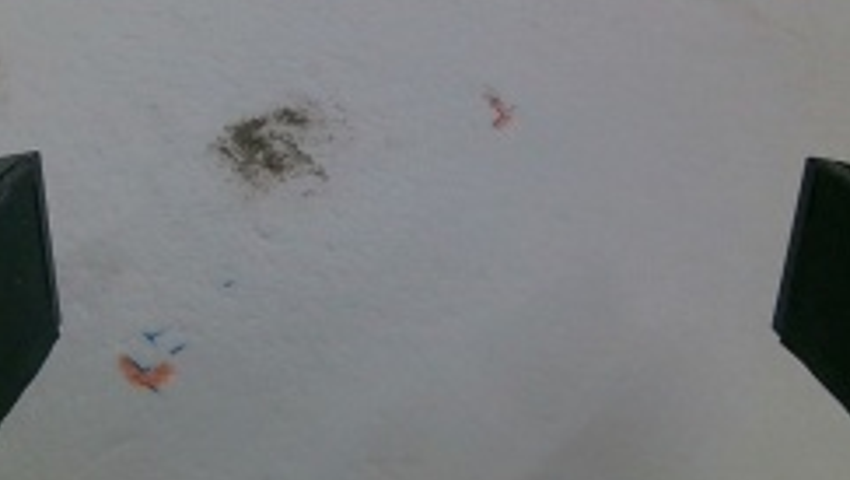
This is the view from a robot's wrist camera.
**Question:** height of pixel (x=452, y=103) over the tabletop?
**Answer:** 0 cm

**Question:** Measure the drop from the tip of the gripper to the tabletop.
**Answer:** 4 cm

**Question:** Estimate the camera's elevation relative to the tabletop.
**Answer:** 13 cm

